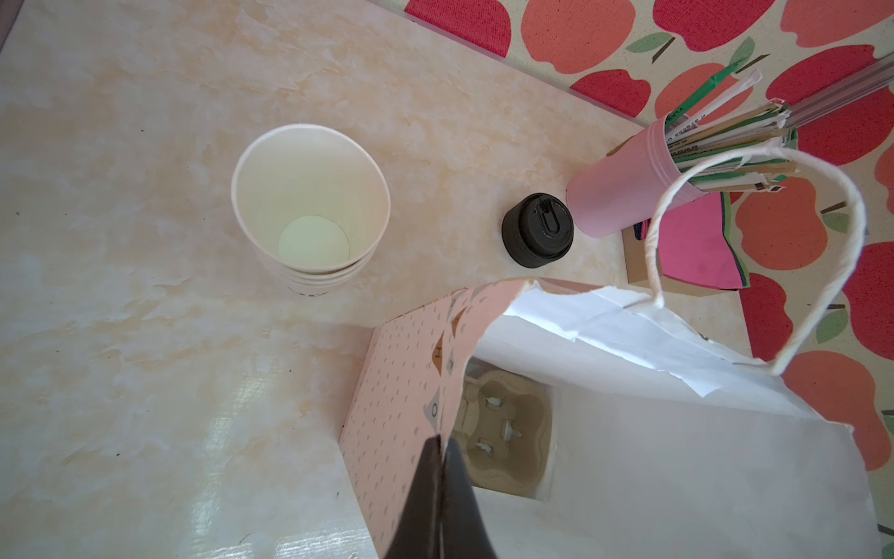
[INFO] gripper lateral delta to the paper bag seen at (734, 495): 177 mm right
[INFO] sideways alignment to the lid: 134 mm right
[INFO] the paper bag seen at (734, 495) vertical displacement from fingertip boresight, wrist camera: 109 mm down
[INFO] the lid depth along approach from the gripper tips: 328 mm
